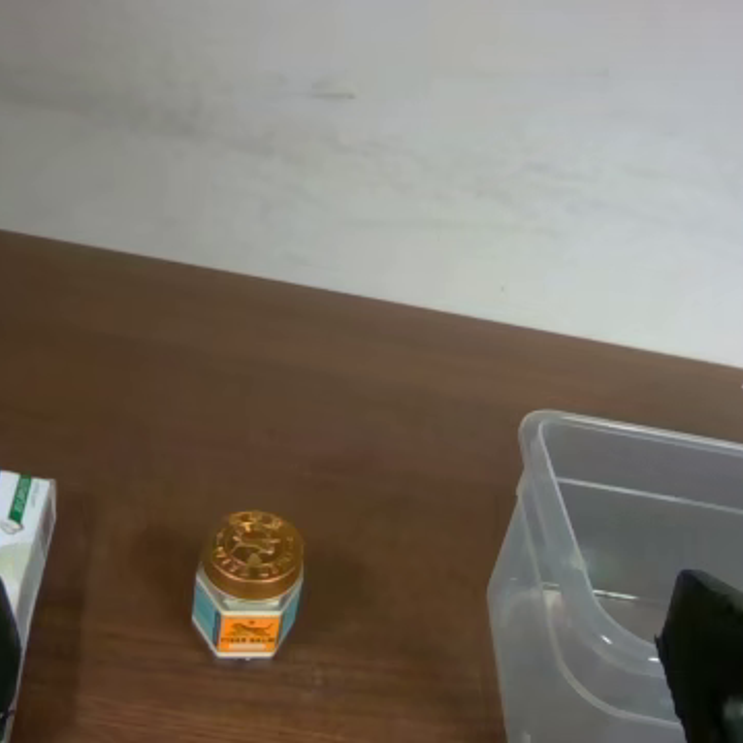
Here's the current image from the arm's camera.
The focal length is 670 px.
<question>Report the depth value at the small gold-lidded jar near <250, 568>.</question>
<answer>The small gold-lidded jar near <250, 568> sits about 0.255 meters away.</answer>
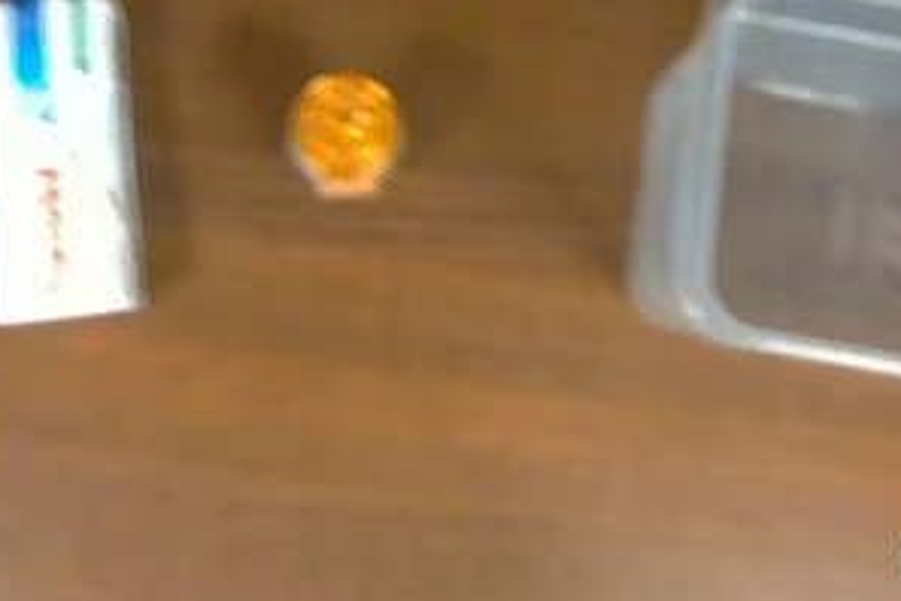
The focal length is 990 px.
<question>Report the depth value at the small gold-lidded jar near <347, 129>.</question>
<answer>The small gold-lidded jar near <347, 129> sits about 0.360 meters away.</answer>
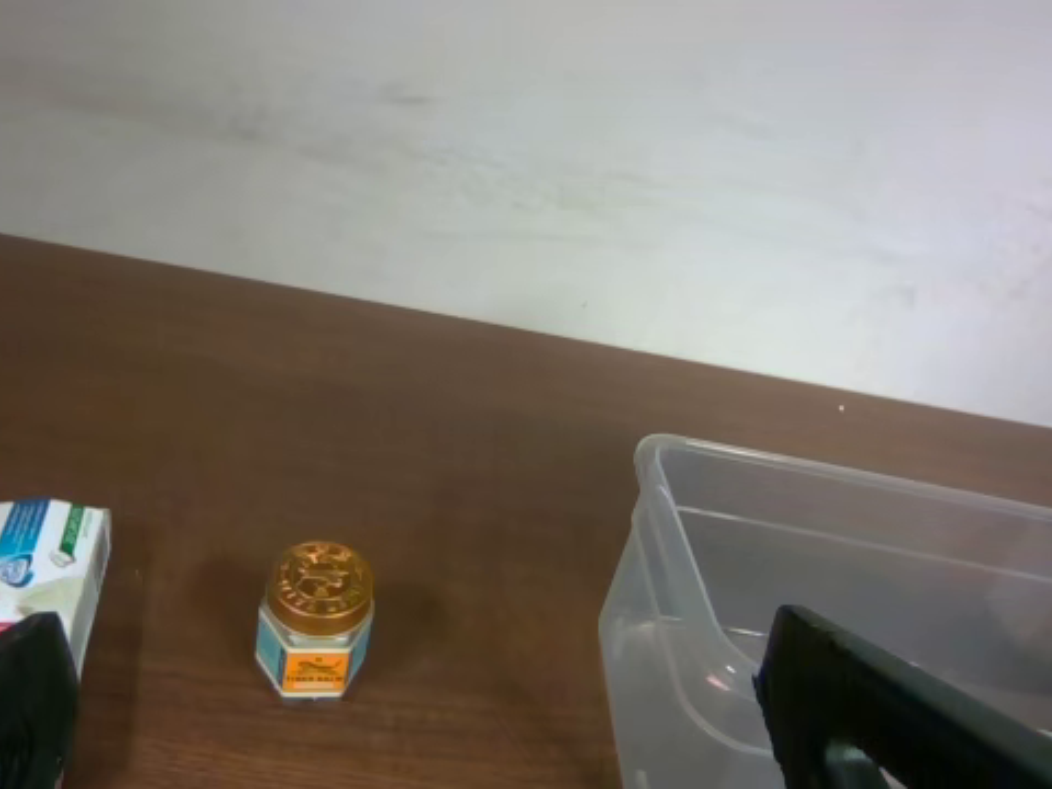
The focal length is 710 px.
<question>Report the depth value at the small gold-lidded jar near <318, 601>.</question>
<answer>The small gold-lidded jar near <318, 601> sits about 0.255 meters away.</answer>
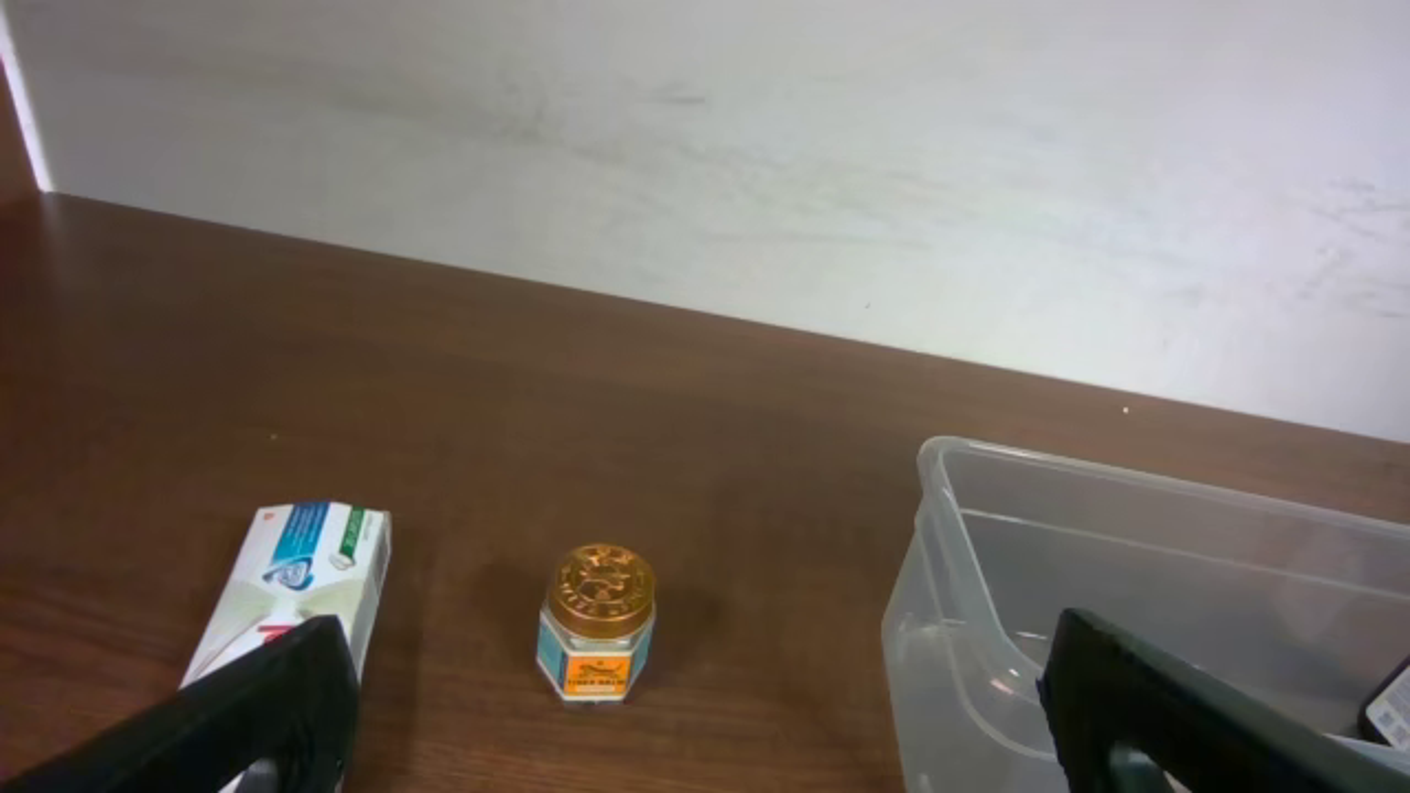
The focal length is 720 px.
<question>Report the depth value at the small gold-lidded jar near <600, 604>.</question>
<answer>The small gold-lidded jar near <600, 604> sits about 0.255 meters away.</answer>
